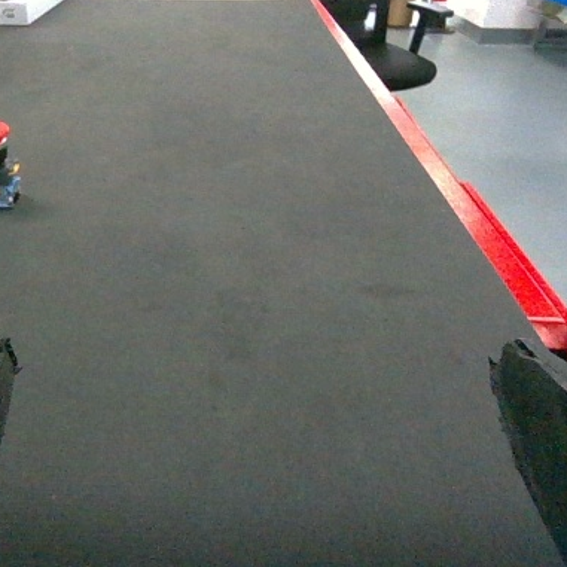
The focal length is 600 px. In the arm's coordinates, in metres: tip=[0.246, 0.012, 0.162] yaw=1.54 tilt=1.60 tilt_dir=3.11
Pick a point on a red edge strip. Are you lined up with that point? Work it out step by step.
Red edge strip: at (551, 317)
Spot straight below the gripper: below the image
Error right in the image ~ 0.259 m
Error up in the image ~ 0.288 m
Image right, in the arm's axes = (cos(yaw), sin(yaw)) = (cos(1.54), sin(1.54)) = (0.031, 1.000)
Image up, in the arm's axes = (-sin(yaw), cos(yaw)) = (-1.000, 0.031)
Move = error right * image right + error up * image up = 0.259 * (0.031, 1.000) + 0.288 * (-1.000, 0.031) = (-0.280, 0.268) m
New position = tip + move = (0.246, 0.012) + (-0.280, 0.268) = (-0.034, 0.280) m
Distance to move = sqrt((-0.280)**2 + 0.268**2) = 0.388 m
Lined up (within 0.02 m)? 0.388 >= 0.02, so no
